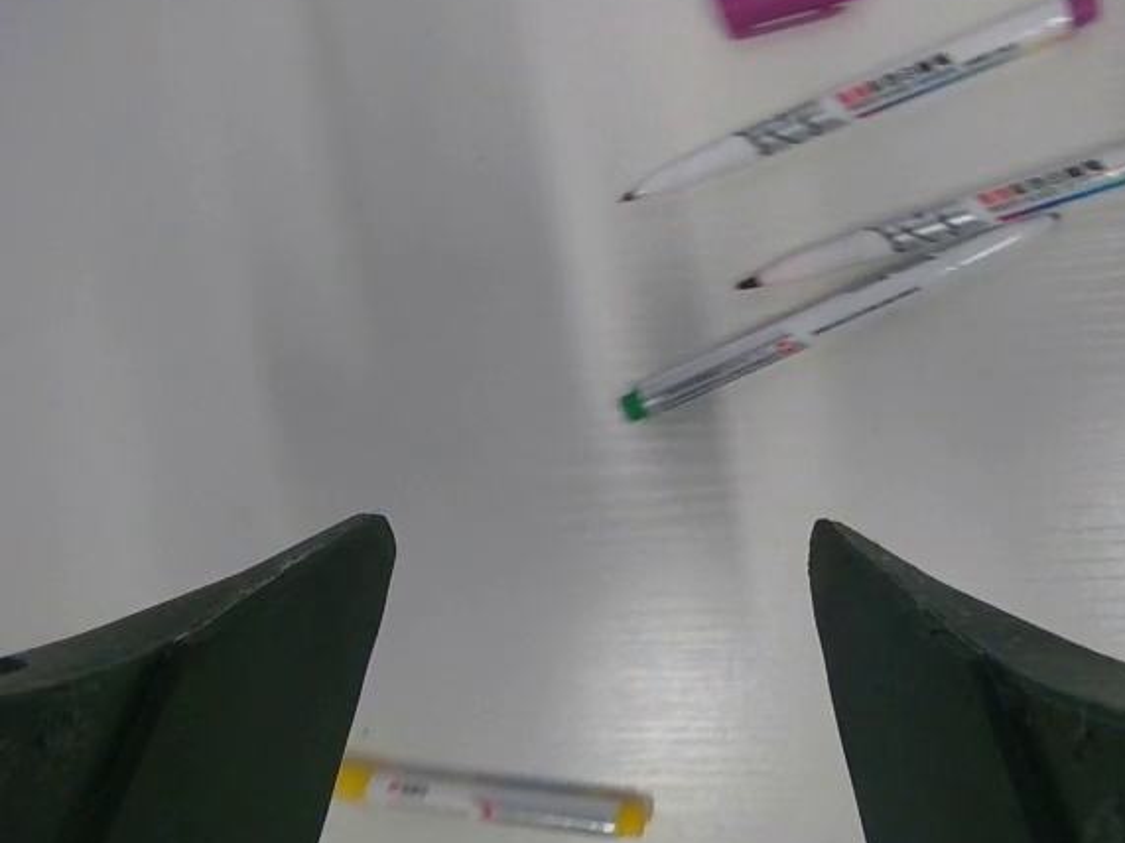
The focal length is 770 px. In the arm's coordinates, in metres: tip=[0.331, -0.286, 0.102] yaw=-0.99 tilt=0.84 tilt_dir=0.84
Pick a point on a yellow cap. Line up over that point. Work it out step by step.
Yellow cap: pixel (361, 773)
Going straight down, the gripper lands at: (719, 492)
Error right in the image: about -0.128 m
Error up in the image: about -0.105 m
Image right, in the arm's axes = (cos(yaw), sin(yaw)) = (cos(-0.99), sin(-0.99)) = (0.549, -0.836)
Image up, in the arm's axes = (-sin(yaw), cos(yaw)) = (0.836, 0.549)
Move = error right * image right + error up * image up = -0.128 * (0.549, -0.836) + (-0.105) * (0.836, 0.549) = (-0.158, 0.049) m
Goal = tip + move = (0.331, -0.286) + (-0.158, 0.049) = (0.173, -0.237) m
Distance to move = sqrt((-0.158)^2 + 0.049^2) = 0.165 m
Lined up before the move (within 0.02 m)? 0.165 >= 0.02, so no
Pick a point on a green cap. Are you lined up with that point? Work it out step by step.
Green cap: pixel (633, 404)
Going straight down, the gripper lands at: (719, 492)
Error right in the image: about -0.027 m
Error up in the image: about 0.026 m
Image right, in the arm's axes = (cos(yaw), sin(yaw)) = (cos(-0.99), sin(-0.99)) = (0.549, -0.836)
Image up, in the arm's axes = (-sin(yaw), cos(yaw)) = (0.836, 0.549)
Move = error right * image right + error up * image up = -0.027 * (0.549, -0.836) + 0.026 * (0.836, 0.549) = (0.007, 0.037) m
Goal = tip + move = (0.331, -0.286) + (0.007, 0.037) = (0.338, -0.249) m
Distance to move = sqrt(0.007^2 + 0.037^2) = 0.038 m
Lined up (within 0.02 m)? 0.038 >= 0.02, so no
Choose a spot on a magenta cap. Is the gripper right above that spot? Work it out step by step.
Magenta cap: pixel (763, 4)
Going straight down, the gripper lands at: (719, 492)
Error right in the image: about 0.013 m
Error up in the image: about 0.138 m
Image right, in the arm's axes = (cos(yaw), sin(yaw)) = (cos(-0.99), sin(-0.99)) = (0.549, -0.836)
Image up, in the arm's axes = (-sin(yaw), cos(yaw)) = (0.836, 0.549)
Move = error right * image right + error up * image up = 0.013 * (0.549, -0.836) + 0.138 * (0.836, 0.549) = (0.123, 0.065) m
Goal = tip + move = (0.331, -0.286) + (0.123, 0.065) = (0.454, -0.221) m
Distance to move = sqrt(0.123^2 + 0.065^2) = 0.139 m
Lined up (within 0.02 m)? 0.139 >= 0.02, so no
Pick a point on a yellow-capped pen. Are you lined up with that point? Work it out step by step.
Yellow-capped pen: pixel (527, 802)
Going straight down, the gripper lands at: (719, 492)
Error right in the image: about -0.063 m
Error up in the image: about -0.105 m
Image right, in the arm's axes = (cos(yaw), sin(yaw)) = (cos(-0.99), sin(-0.99)) = (0.549, -0.836)
Image up, in the arm's axes = (-sin(yaw), cos(yaw)) = (0.836, 0.549)
Move = error right * image right + error up * image up = -0.063 * (0.549, -0.836) + (-0.105) * (0.836, 0.549) = (-0.122, -0.005) m
Goal = tip + move = (0.331, -0.286) + (-0.122, -0.005) = (0.209, -0.291) m
Distance to move = sqrt((-0.122)^2 + (-0.005)^2) = 0.122 m
Lined up (within 0.02 m)? 0.122 >= 0.02, so no
